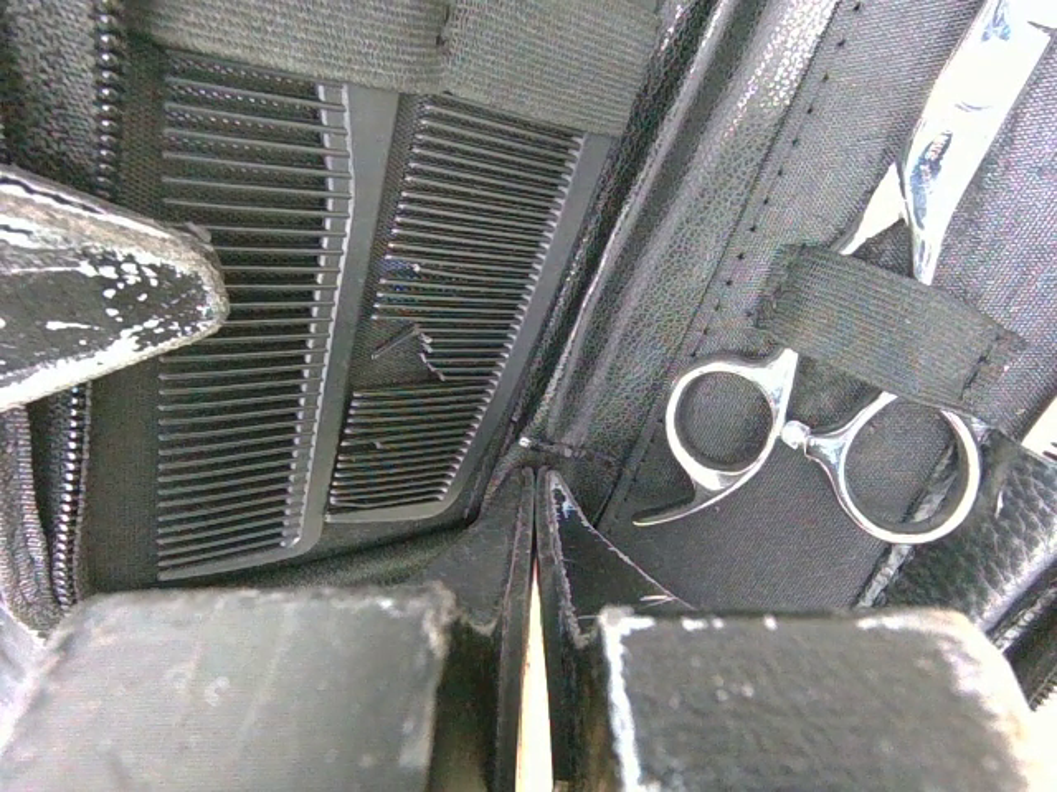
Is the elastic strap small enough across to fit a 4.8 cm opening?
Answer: Yes
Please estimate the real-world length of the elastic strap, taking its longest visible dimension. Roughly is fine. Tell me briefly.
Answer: 4 cm, roughly.
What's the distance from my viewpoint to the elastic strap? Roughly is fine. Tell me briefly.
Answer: Approximately 12 cm.
